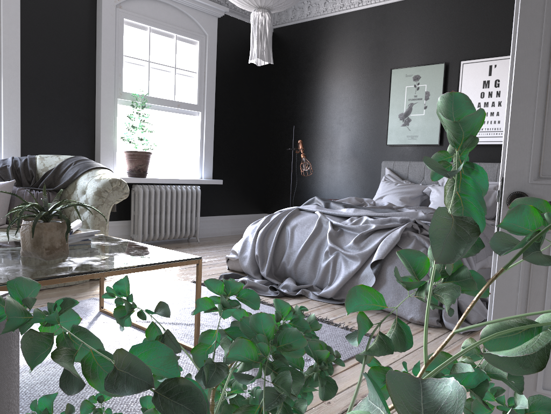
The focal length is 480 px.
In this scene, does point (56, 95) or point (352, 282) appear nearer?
point (352, 282)

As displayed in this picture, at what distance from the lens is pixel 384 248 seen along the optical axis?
12.5ft

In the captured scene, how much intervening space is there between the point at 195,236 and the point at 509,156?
18.2 ft

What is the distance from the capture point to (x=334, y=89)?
7.44 meters

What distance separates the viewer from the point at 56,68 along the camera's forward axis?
18.2ft

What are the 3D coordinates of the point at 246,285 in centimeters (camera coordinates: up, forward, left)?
(-61, 422, 25)

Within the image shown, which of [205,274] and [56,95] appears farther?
[56,95]

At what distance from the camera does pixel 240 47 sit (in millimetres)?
7687

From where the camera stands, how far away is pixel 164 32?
651 centimetres

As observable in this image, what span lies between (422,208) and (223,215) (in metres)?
3.45

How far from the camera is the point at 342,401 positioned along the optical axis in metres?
2.25

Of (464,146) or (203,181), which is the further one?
(203,181)

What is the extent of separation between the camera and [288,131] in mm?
8096

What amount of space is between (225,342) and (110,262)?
208cm

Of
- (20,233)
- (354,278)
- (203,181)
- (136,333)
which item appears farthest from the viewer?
(203,181)

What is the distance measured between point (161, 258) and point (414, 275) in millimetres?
2325

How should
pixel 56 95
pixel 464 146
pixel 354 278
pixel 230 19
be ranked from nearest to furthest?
pixel 464 146
pixel 354 278
pixel 56 95
pixel 230 19

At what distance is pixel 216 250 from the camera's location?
6.33 metres

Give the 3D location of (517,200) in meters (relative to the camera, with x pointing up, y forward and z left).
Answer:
(0.01, 0.35, -0.18)

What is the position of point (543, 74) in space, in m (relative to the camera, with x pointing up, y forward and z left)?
(0.51, 1.73, -0.97)

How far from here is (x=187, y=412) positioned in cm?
27

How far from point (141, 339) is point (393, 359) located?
151cm

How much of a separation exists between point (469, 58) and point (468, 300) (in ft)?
12.2
